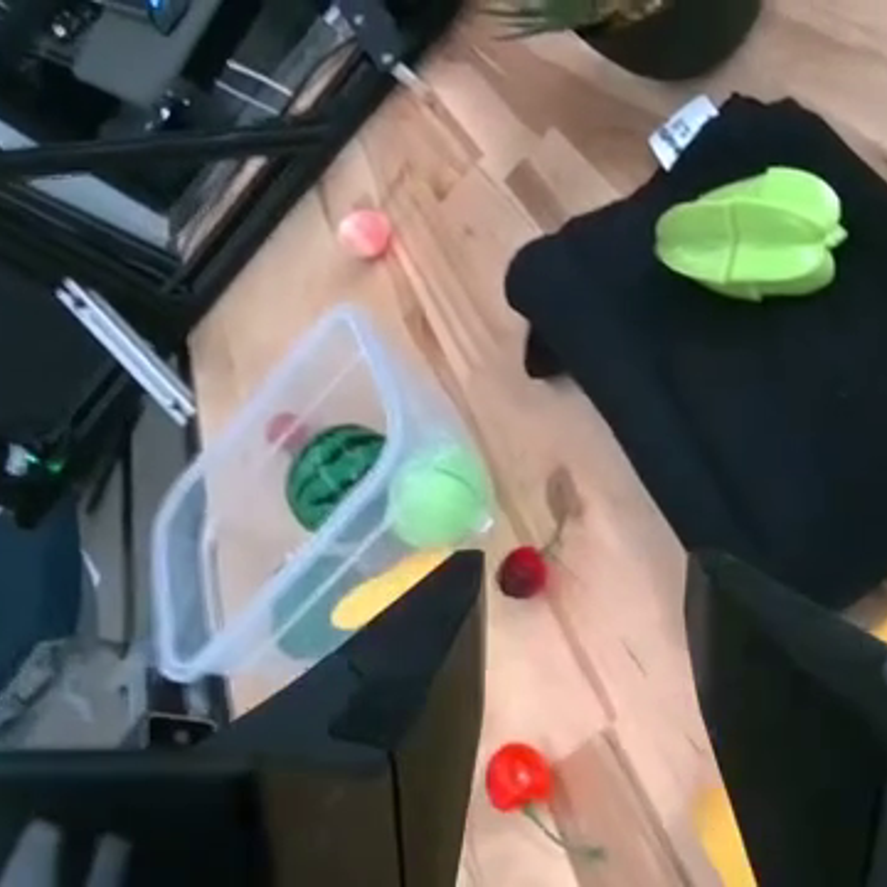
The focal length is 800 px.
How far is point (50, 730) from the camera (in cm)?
165.1
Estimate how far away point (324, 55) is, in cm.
74.8
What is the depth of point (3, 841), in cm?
3.6
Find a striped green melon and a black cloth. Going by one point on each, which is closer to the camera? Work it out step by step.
Striped green melon: pixel (338, 457), depth ≈ 39.0 cm
Black cloth: pixel (836, 420), depth ≈ 28.0 cm
Depths: 28.0 < 39.0
Closer: black cloth
